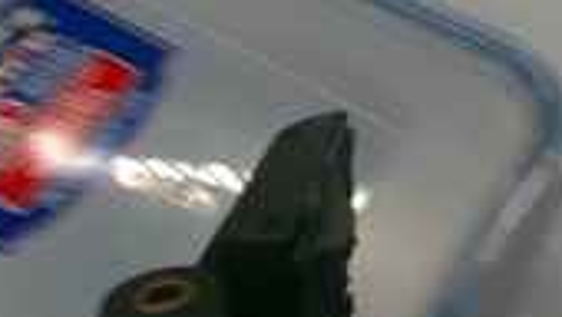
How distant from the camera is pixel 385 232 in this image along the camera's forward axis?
0.669ft

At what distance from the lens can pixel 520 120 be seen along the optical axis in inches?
8.05

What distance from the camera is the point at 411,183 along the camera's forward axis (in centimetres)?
20.6

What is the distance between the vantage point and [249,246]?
75 millimetres

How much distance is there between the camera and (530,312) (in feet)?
0.613

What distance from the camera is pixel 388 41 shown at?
0.225 m

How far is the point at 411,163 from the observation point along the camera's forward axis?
208 millimetres

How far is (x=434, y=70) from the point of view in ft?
0.713
